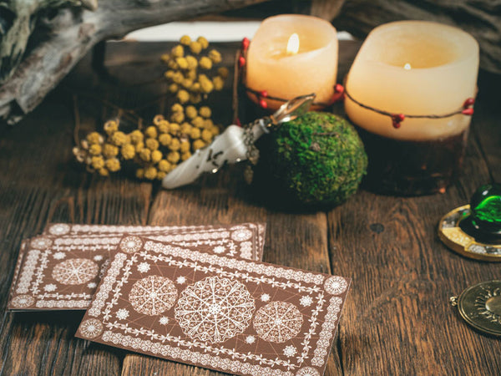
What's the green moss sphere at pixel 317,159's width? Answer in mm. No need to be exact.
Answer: 61
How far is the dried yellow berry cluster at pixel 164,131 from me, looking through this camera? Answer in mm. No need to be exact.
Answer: 540
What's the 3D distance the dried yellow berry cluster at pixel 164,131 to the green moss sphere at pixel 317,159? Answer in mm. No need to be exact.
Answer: 108
